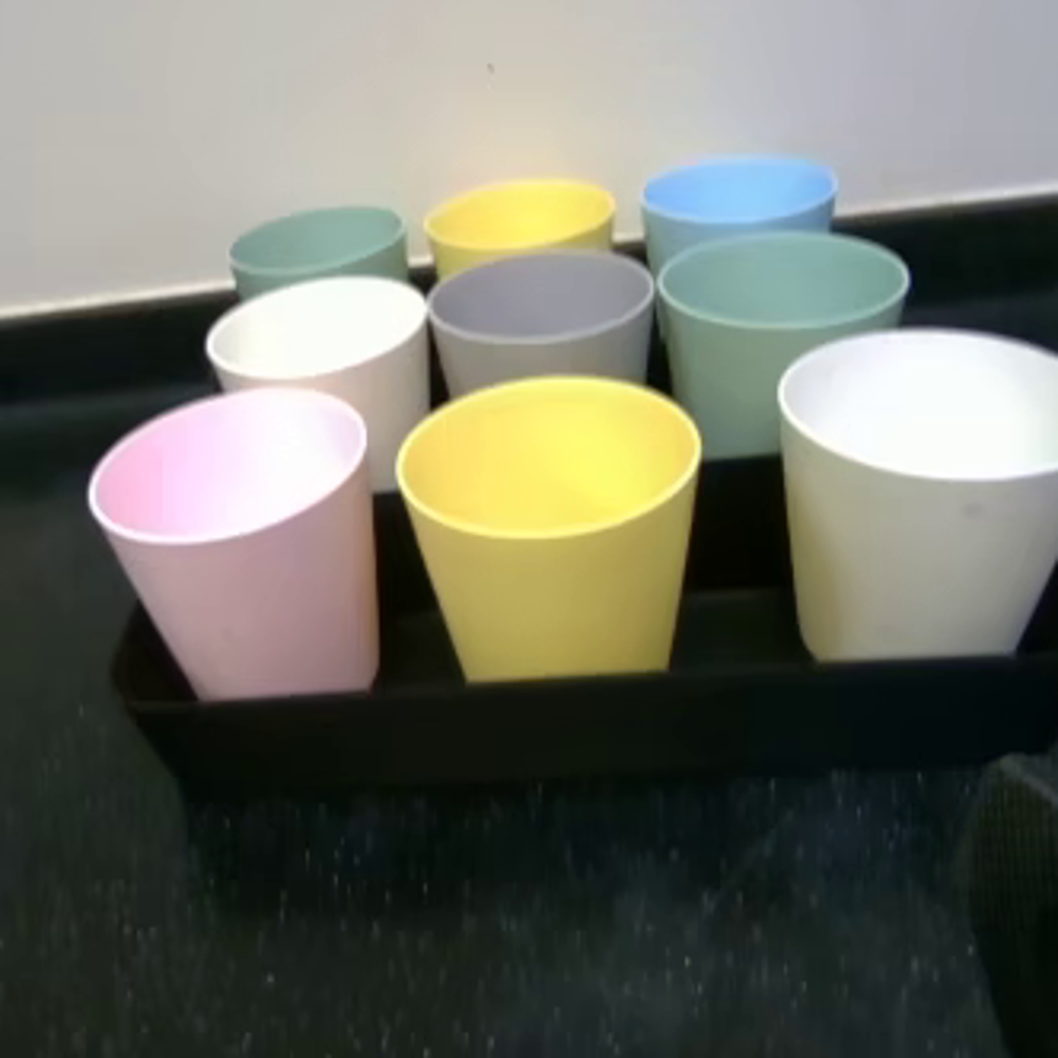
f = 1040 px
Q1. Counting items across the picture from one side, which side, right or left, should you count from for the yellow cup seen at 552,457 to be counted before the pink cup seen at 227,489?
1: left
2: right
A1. 2: right

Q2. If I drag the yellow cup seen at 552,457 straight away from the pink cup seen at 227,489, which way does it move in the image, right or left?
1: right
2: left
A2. 1: right

